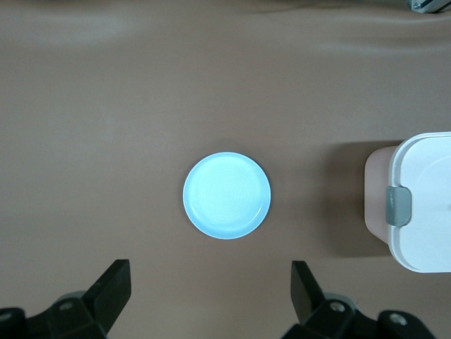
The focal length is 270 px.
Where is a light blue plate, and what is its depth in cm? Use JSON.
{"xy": [226, 190], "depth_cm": 59.0}
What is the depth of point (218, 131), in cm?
58.7
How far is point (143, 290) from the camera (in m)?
0.610
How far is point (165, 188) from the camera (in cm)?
59.4
